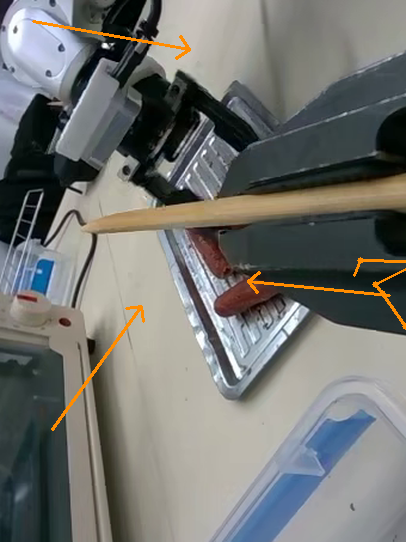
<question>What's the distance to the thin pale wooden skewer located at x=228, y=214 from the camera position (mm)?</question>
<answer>83</answer>
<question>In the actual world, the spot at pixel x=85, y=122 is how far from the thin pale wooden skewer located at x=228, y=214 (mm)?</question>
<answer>208</answer>
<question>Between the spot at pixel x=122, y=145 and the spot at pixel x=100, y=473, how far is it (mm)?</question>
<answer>237</answer>
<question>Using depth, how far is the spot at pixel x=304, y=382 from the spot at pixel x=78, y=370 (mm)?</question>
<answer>263</answer>
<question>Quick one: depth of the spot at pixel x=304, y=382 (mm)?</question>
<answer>232</answer>
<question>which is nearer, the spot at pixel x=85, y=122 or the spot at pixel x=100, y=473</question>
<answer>spot at pixel x=85, y=122</answer>
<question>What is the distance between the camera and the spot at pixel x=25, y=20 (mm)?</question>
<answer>287</answer>
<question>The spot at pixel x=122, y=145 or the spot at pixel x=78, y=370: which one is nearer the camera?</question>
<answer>spot at pixel x=122, y=145</answer>
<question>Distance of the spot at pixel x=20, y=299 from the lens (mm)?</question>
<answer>461</answer>
